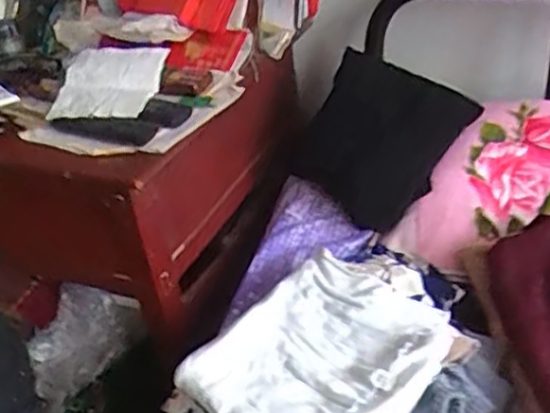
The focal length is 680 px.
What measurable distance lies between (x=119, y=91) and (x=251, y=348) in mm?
383

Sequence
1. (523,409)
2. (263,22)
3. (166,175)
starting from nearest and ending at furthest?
(523,409) < (166,175) < (263,22)

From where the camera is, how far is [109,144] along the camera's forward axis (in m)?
0.811

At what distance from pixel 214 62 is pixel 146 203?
0.271 metres

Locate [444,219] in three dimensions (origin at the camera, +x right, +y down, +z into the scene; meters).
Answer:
(0.227, 0.017, 0.914)

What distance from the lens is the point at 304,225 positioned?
0.984 m

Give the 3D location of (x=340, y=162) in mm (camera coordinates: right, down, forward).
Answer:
(118, -79, 1224)

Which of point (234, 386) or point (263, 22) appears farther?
point (263, 22)

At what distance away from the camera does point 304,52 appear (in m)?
1.215

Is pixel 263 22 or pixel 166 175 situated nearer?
pixel 166 175

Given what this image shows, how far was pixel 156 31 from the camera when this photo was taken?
96.3cm

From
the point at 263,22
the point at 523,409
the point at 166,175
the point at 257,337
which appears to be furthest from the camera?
the point at 263,22

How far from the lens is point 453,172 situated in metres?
0.933

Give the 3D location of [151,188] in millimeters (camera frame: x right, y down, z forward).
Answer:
(-153, -22, 837)

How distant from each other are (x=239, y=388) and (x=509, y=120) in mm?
542

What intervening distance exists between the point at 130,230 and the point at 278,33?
0.394m

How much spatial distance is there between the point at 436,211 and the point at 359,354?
0.861ft

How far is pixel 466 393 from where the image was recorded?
70.2cm

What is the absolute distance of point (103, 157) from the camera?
0.802 m

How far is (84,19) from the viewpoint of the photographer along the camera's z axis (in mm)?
1126

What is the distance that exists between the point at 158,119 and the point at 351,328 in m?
0.349

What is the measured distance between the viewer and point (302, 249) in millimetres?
963
